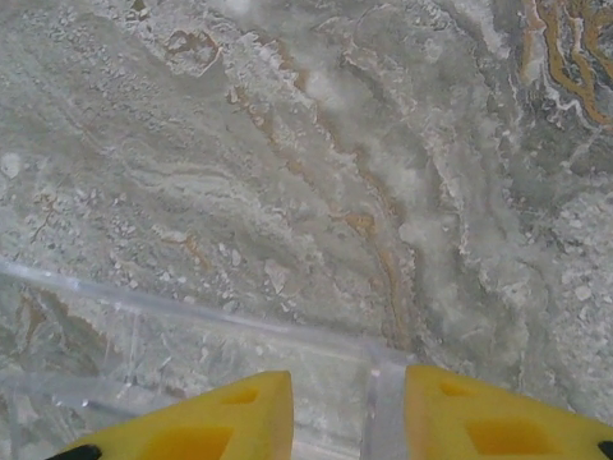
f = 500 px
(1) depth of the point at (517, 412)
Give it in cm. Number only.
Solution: 7.1
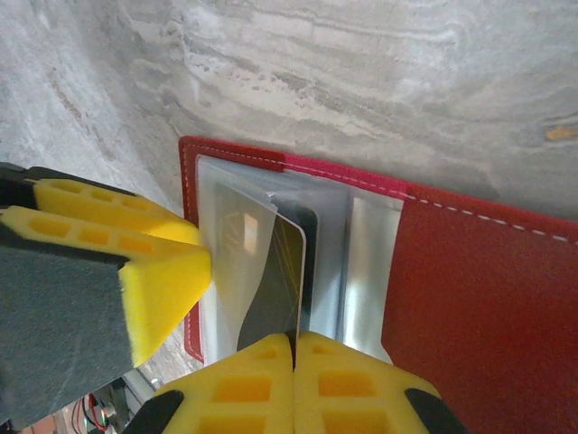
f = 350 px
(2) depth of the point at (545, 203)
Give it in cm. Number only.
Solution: 6.5
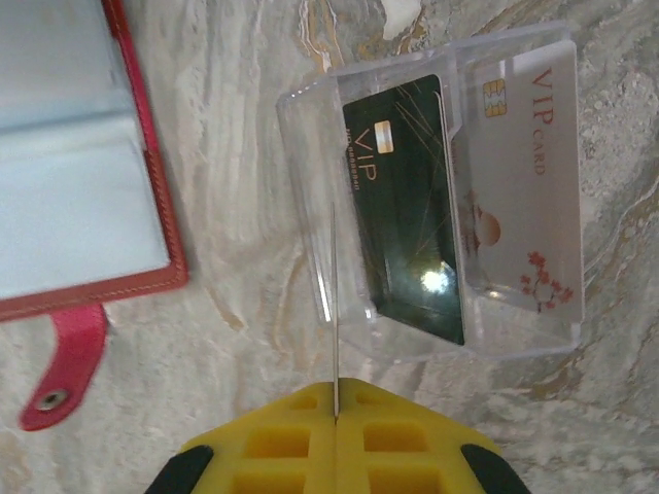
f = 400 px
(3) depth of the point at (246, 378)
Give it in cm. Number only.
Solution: 19.0
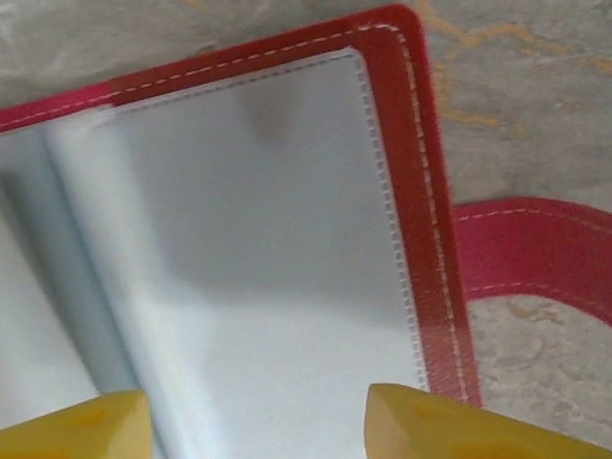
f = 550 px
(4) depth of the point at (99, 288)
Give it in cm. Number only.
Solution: 12.0
